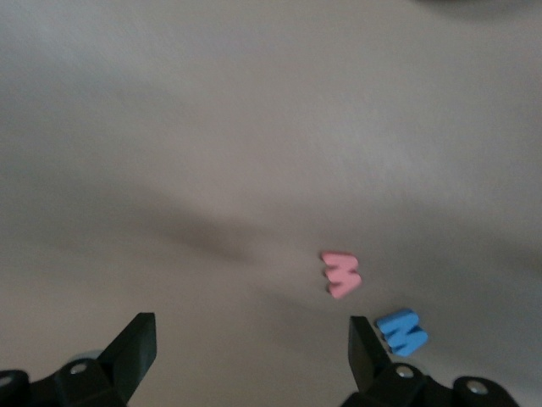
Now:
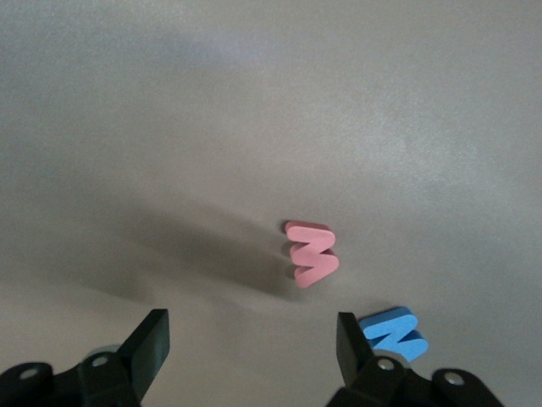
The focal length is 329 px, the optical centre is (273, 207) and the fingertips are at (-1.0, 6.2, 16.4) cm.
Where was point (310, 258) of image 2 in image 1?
[340, 276]
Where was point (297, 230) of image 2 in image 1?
[329, 256]
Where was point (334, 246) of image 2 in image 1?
[358, 267]
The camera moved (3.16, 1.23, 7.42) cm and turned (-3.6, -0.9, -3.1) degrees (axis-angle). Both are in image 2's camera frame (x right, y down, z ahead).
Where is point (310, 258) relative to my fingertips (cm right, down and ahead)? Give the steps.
In image 1: (340, 276)
Lens distortion: small
Corrected for the turn = (340, 276) rotated by (3.6, 0.9, 3.1) degrees = (341, 258)
Parallax in x = 341 − 310 = 31 px
Pixels from centre = 341 − 273 = 68 px
Depth = (focal length × move right − pixels from centre × move ahead) / parallax = (329 × 3.16 − 68 × 7.42) / 31 = (1039.64 − 504.56) / 31 = 535.08 / 31 = 17.3 cm
Right of the camera = (x − centre x) × depth / focal length = (310 − 273) × 17.3 / 329 = 1.9 cm
Down from the camera = (y − centre y) × depth / focal length = (258 − 207) × 17.3 / 329 = 2.7 cm
Offset = (right, down, depth) − fingertips = (1.9, 2.7, 17.3) − (-1.0, 6.2, 16.4) = (2.9, -3.5, 0.9) cm
Would closing now pinch that exact spot? no
